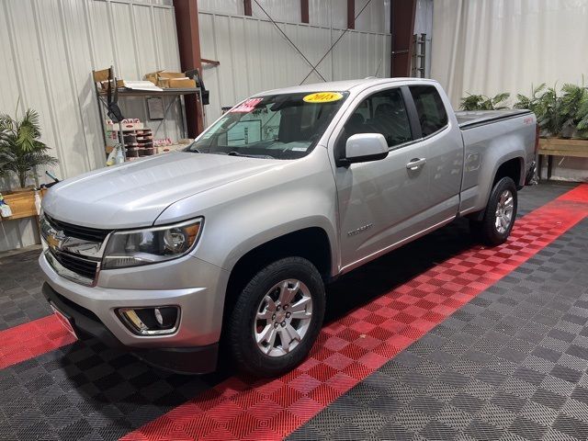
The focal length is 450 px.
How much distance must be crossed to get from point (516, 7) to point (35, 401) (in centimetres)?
988

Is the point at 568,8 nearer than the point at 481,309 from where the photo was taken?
No

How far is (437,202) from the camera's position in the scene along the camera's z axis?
144 inches

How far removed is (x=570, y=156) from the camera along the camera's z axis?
8.24m

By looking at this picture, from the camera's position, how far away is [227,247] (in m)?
2.13

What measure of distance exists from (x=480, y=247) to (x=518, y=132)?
4.05 feet

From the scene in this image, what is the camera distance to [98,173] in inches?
112

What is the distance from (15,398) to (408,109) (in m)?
3.23

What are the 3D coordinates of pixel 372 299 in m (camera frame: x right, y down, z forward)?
(0.64, 0.64, 3.63)

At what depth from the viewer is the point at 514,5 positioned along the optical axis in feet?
28.5

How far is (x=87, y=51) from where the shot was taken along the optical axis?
6117 millimetres

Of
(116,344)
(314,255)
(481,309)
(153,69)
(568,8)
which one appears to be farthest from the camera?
(568,8)

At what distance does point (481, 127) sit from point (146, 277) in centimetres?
333

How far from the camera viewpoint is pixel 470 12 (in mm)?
9383

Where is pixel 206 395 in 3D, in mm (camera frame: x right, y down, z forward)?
(-493, 983, 2506)

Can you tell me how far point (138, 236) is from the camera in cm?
204

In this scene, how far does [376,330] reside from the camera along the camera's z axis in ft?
10.2

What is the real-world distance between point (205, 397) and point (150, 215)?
1.12 metres

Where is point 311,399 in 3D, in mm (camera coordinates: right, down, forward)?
(97, 969, 2420)

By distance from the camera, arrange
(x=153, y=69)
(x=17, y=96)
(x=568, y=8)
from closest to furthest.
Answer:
(x=17, y=96) < (x=153, y=69) < (x=568, y=8)

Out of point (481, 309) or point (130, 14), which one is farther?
point (130, 14)

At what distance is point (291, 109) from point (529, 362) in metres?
2.24
